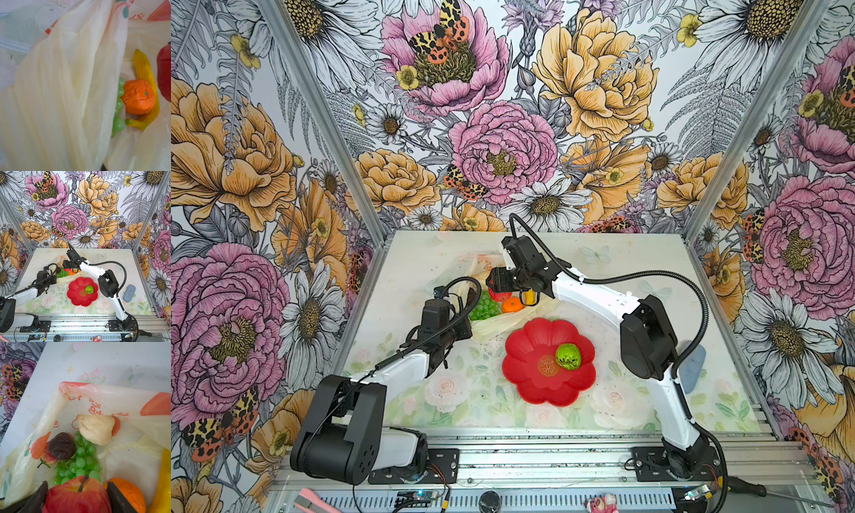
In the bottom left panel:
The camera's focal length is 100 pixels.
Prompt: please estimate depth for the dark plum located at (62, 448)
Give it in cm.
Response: around 19.6 cm

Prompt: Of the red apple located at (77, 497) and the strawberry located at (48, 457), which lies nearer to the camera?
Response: the red apple

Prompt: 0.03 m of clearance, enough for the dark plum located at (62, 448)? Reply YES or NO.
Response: NO

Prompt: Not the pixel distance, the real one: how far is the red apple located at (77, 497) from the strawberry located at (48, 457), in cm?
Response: around 17.4 cm

